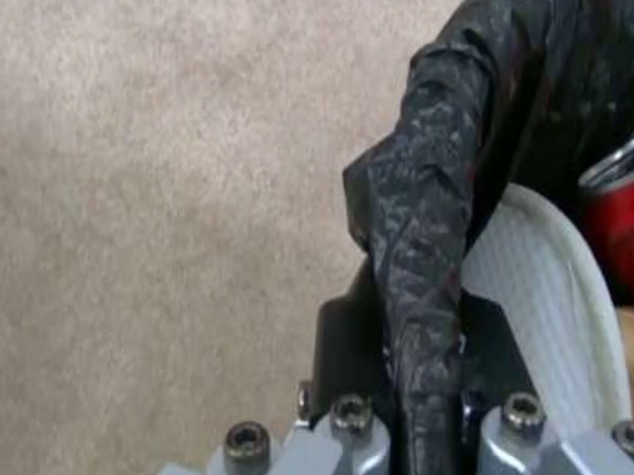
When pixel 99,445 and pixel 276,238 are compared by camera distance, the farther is pixel 276,238.
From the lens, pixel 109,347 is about 50.0 centimetres away.
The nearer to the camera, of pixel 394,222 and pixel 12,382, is pixel 394,222.
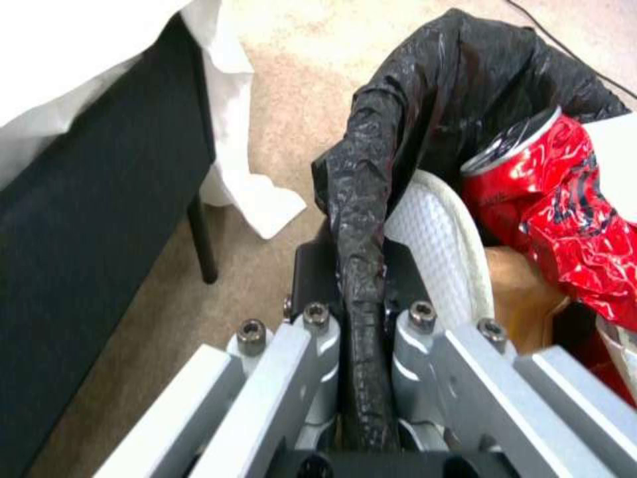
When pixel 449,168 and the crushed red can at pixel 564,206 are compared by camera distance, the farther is pixel 449,168.
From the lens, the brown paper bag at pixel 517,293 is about 15.2 centimetres away.
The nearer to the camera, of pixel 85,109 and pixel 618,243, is pixel 618,243.
